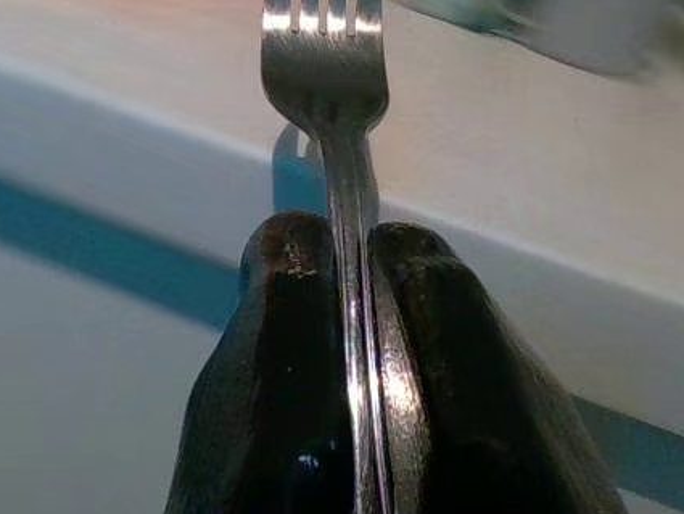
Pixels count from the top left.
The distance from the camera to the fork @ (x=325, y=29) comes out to 13.3cm.
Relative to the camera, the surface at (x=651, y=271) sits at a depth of 14.9cm.
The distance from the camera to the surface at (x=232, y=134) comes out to 13.4cm.
